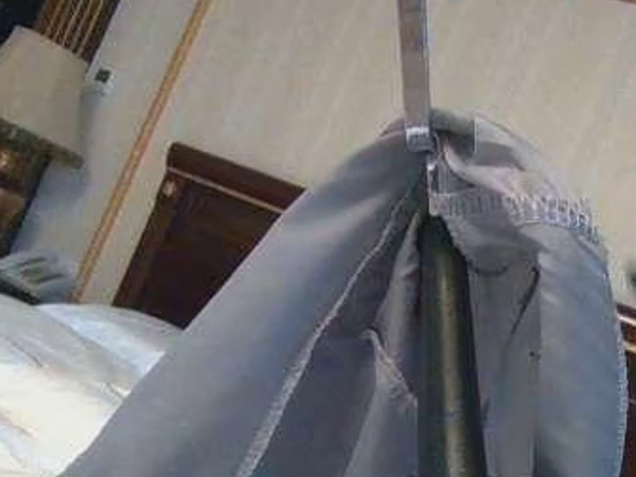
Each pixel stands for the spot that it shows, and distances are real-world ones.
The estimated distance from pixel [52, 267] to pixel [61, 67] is 2.0 ft.
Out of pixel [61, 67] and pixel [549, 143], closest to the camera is pixel [549, 143].
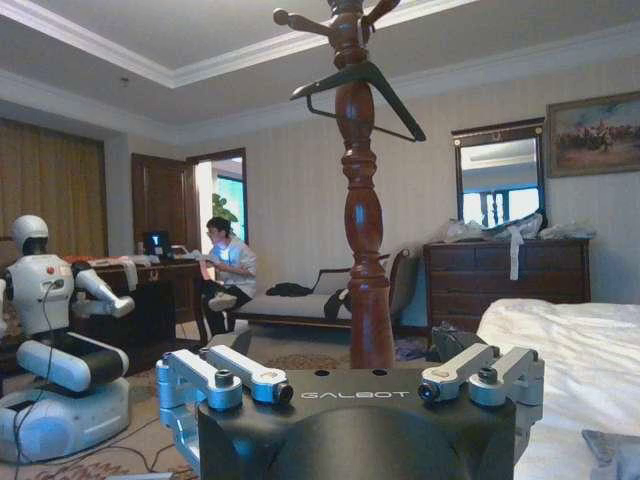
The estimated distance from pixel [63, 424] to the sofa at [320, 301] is 7.1 ft.
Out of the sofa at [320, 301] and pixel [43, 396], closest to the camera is pixel [43, 396].
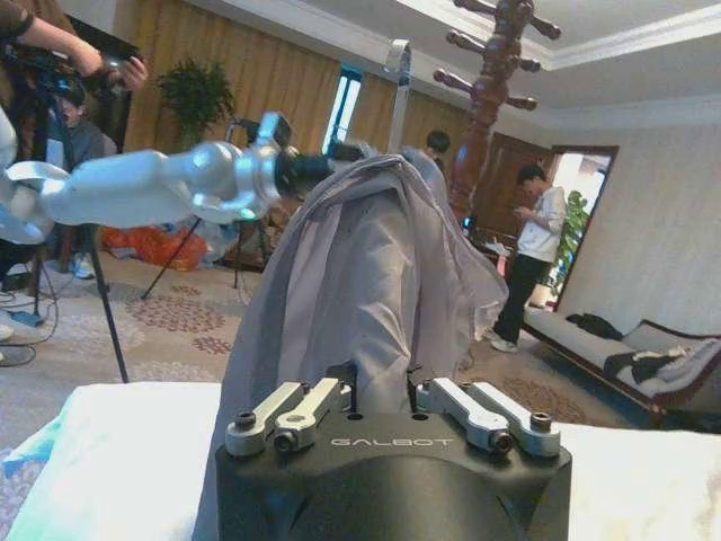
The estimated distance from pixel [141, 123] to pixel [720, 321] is 17.5 ft.
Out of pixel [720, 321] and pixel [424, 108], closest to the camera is pixel [720, 321].
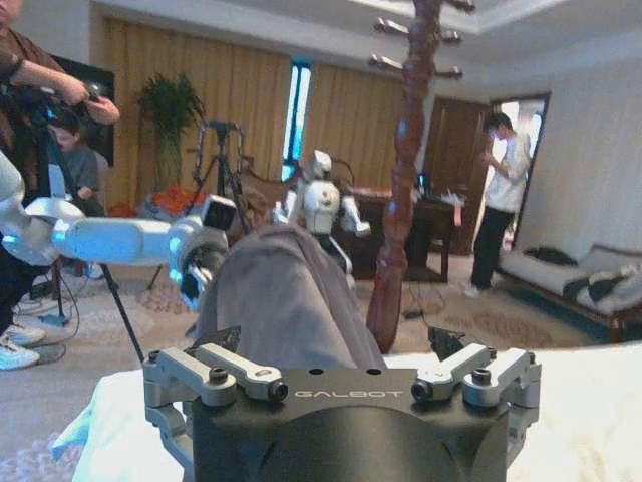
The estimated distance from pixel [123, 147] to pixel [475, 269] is 13.6 ft.
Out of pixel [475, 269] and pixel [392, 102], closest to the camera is pixel [475, 269].
